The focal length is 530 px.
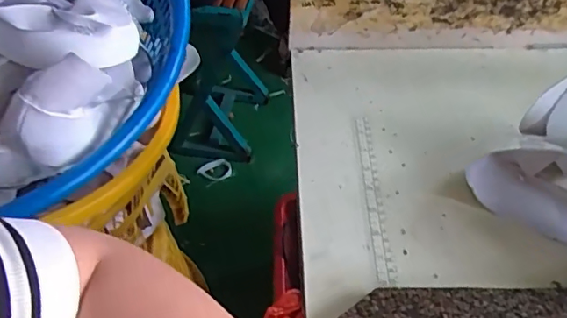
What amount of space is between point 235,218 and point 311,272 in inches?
34.20

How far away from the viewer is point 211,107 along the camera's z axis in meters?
1.347

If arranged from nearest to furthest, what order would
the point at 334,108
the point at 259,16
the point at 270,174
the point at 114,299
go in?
1. the point at 114,299
2. the point at 334,108
3. the point at 270,174
4. the point at 259,16

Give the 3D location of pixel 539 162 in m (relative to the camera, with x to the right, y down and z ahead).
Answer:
(0.231, 0.003, 0.484)

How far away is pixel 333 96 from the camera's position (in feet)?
1.967

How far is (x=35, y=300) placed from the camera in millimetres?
233

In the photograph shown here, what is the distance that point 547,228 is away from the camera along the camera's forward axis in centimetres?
47.7

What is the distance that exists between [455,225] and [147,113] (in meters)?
0.317

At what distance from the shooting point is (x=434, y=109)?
1.879 ft

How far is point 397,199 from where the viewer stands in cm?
50.0

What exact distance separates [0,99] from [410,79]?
44.3 centimetres

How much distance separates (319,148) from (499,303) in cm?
22.1

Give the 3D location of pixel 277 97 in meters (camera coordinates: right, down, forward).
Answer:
(-0.018, -0.191, 1.658)

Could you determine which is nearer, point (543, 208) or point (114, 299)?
point (114, 299)

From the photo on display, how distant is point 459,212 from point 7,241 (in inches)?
14.89

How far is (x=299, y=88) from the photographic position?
611mm

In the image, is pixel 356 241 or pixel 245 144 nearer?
pixel 356 241

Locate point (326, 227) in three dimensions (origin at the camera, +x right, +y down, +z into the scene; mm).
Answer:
(39, 61, 476)

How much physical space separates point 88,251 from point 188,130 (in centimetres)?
125.1

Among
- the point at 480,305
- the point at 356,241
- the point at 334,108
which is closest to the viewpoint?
the point at 480,305

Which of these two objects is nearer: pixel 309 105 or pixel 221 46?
pixel 309 105

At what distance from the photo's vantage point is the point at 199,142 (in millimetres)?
1508

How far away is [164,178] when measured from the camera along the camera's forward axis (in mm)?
798
